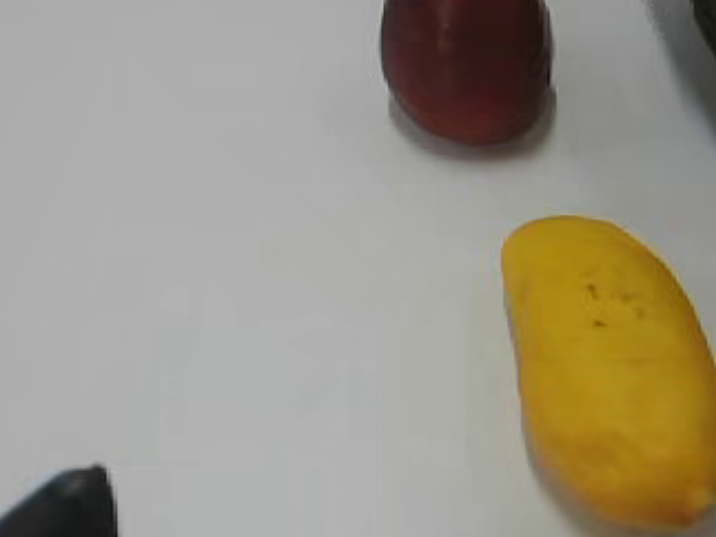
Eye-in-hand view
<question>depth of the apple seen at (466,43)
Reply in plain English.</question>
<answer>444 mm from the camera.</answer>
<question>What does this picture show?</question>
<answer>It shows a yellow mango-like fruit and a dark red, rounded fruit on a pale surface.</answer>
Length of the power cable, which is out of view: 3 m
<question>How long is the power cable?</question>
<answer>3 m</answer>
<question>Compute the depth of the mango seen at (615,369) in camera coordinates. Reply in plain English.</question>
<answer>Around 337 mm.</answer>
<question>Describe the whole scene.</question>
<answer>A yellow, elongated fruit with a few dark specks lies on the right side of a plain whitish surface, with a dark red, rounded fruit above it, cut off by the top edge. Dark shapes, probably parts of the gripper, show at the lower left and upper right corners. The rest of the surface is empty.</answer>
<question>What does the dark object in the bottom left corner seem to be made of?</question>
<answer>It looks like dark plastic or rubber.</answer>
